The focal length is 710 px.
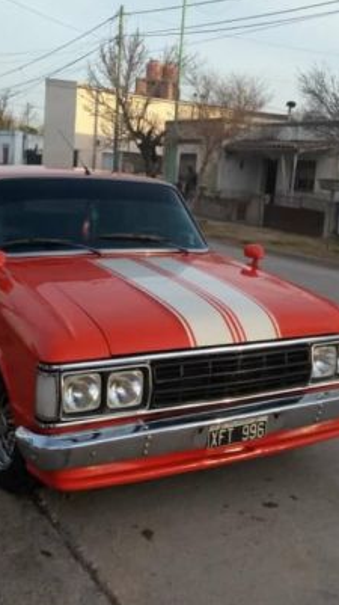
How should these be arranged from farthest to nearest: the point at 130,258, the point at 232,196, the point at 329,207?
the point at 232,196
the point at 329,207
the point at 130,258

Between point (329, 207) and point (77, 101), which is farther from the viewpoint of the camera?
point (77, 101)

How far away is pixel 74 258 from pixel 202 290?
905 mm

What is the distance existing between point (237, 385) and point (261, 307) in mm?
430

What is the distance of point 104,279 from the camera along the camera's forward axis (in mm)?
3648

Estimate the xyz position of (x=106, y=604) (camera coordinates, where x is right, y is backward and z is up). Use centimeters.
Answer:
(-24, -279, -115)

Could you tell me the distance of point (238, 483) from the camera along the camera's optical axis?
3842 mm

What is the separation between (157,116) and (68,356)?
3308 cm

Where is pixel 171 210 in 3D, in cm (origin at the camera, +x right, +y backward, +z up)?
(1, -494, 65)

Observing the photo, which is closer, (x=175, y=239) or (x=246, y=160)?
(x=175, y=239)

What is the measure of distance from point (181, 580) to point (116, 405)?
0.75m

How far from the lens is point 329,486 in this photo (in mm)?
3883

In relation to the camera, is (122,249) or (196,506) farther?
(122,249)

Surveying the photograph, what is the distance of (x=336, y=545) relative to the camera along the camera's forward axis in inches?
129

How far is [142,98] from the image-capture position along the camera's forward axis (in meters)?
33.2

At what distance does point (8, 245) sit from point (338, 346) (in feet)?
6.55

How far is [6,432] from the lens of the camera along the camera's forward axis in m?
3.57

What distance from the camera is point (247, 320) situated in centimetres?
335

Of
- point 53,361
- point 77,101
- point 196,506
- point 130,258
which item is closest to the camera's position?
point 53,361

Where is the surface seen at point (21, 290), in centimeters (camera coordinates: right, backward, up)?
(-71, -347, 6)

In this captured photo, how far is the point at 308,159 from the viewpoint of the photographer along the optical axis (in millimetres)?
28572

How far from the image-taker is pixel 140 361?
9.90 feet

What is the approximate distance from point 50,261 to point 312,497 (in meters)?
1.92
